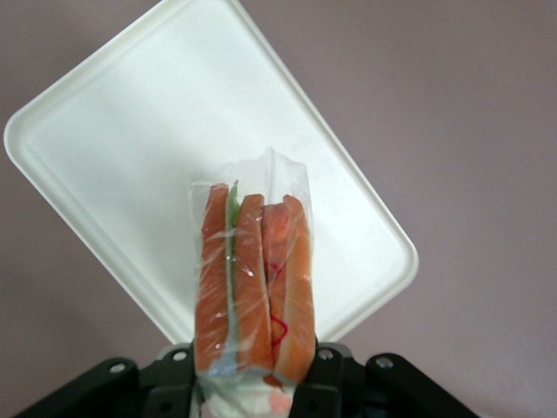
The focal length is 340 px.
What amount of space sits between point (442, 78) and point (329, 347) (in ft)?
1.154

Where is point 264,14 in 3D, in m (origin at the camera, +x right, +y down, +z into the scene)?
(-0.019, -0.200, 0.341)

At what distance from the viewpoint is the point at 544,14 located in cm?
36.7

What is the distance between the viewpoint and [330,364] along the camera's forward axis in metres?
0.101

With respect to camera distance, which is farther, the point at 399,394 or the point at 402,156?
the point at 402,156

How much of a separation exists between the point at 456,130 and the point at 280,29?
0.220 metres

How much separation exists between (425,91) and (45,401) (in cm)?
39.4

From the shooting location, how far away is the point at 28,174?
1.100 ft

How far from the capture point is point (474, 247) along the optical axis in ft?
1.262

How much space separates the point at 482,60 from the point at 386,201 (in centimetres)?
18.7

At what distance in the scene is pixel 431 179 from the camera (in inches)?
14.66

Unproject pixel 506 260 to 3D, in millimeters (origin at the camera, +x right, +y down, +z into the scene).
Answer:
(263, 60, 390)

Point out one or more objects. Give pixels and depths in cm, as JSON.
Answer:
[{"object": "sandwich", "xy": [253, 279], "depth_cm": 12.4}]

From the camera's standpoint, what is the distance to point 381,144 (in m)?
0.364

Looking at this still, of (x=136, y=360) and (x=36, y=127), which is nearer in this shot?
(x=36, y=127)

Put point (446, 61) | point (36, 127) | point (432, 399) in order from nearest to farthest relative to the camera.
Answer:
1. point (432, 399)
2. point (36, 127)
3. point (446, 61)

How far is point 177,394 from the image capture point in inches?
3.25

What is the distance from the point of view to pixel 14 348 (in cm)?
35.0
